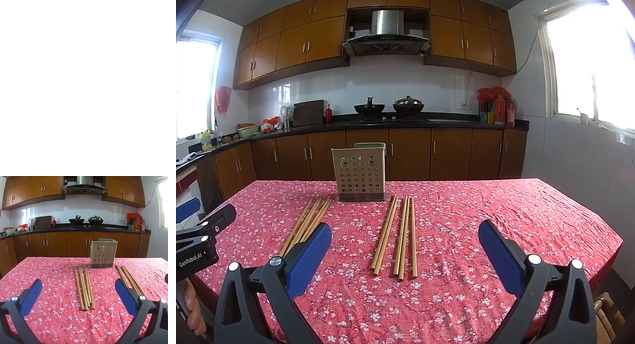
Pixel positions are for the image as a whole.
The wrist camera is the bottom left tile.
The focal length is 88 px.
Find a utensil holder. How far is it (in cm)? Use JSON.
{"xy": [101, 255], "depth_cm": 43.5}
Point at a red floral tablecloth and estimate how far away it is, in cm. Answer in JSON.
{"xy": [54, 317], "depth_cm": 18.6}
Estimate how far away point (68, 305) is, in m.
0.23
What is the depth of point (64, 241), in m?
1.54
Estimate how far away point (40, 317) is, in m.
0.18
